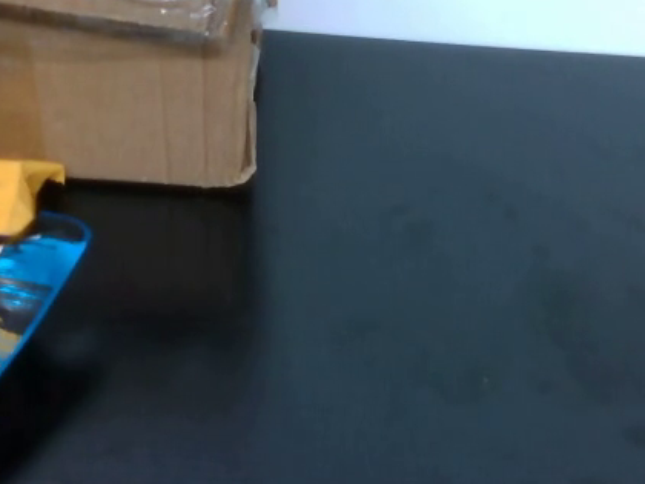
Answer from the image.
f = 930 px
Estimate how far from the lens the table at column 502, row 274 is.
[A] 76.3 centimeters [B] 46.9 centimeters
[B] 46.9 centimeters
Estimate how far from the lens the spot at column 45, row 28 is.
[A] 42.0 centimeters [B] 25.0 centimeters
[A] 42.0 centimeters
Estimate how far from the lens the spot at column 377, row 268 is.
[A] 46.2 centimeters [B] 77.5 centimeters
[A] 46.2 centimeters
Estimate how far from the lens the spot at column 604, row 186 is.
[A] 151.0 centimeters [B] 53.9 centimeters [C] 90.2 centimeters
[B] 53.9 centimeters
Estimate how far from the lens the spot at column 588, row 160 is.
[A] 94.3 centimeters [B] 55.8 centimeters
[B] 55.8 centimeters
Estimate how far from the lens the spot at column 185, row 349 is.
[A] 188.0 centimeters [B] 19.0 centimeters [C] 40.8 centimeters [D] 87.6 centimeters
[C] 40.8 centimeters
